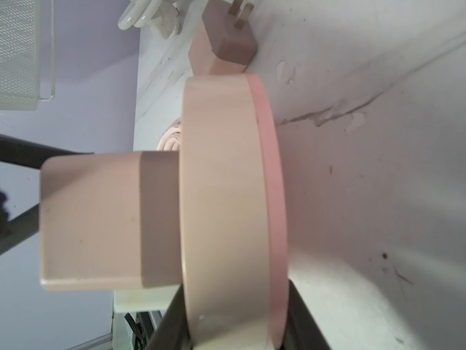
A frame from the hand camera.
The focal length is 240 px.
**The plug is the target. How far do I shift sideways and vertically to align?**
Left by 0.8 cm, up by 7.7 cm.

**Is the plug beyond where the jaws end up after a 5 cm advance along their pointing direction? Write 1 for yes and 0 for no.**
1

